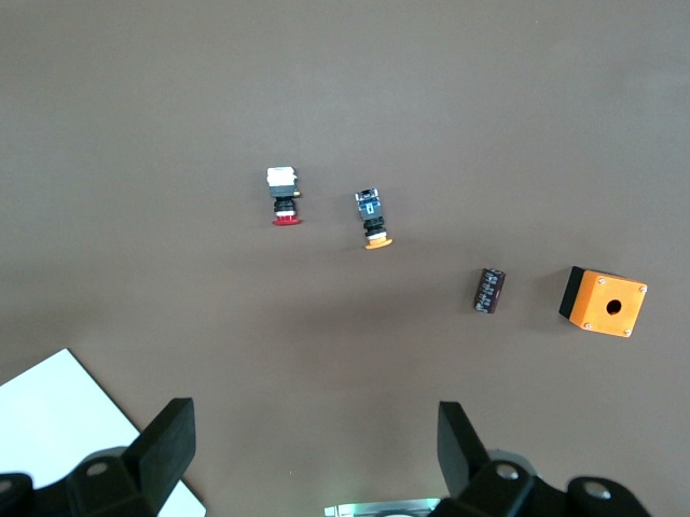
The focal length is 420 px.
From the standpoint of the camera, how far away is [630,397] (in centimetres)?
66.3

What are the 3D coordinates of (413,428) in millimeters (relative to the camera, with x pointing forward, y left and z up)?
(671, -106, -271)

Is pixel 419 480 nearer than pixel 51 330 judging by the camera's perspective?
No

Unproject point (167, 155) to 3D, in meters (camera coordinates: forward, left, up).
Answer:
(0.580, 0.251, 0.146)

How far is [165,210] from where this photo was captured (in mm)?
596

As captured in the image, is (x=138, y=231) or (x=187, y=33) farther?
(x=138, y=231)

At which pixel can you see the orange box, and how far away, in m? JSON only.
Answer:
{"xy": [610, 304], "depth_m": 0.573}

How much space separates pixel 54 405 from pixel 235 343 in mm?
250

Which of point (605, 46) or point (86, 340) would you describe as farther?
point (86, 340)

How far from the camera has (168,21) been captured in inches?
21.42

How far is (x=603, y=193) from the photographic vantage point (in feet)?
1.953

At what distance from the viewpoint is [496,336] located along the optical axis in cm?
64.0

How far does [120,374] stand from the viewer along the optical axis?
2.127 feet

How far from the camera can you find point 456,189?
59.3 cm

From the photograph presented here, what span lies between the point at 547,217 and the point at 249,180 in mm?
430

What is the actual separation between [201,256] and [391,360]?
1.074 feet

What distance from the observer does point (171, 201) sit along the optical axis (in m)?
0.593

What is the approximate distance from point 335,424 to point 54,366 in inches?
16.76
